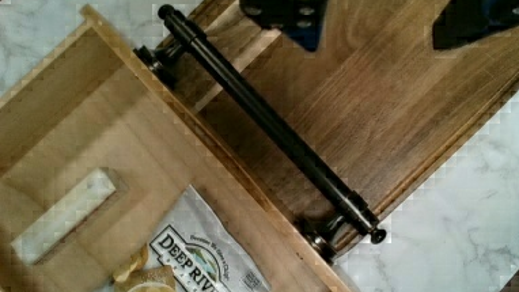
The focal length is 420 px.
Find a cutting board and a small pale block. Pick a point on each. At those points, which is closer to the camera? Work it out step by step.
Cutting board: at (393, 109), depth ≈ 45.2 cm
Small pale block: at (64, 213), depth ≈ 41.0 cm
Depths: 41.0 < 45.2
Closer: small pale block
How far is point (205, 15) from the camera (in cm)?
47.5
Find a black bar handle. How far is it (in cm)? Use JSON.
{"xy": [272, 129], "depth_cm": 38.8}
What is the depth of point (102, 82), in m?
0.456
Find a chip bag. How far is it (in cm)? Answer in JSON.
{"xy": [186, 269], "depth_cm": 40.4}
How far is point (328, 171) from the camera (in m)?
0.382
